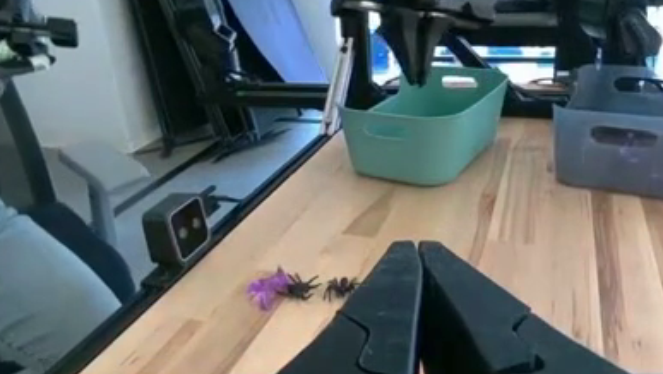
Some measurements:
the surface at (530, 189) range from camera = 54.3 cm.
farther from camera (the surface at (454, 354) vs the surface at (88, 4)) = The surface at (88, 4).
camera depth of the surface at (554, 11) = 107.5 cm.
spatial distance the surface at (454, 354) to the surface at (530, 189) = 50.3 cm.
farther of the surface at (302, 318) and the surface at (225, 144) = The surface at (225, 144).
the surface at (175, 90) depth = 311.7 cm.
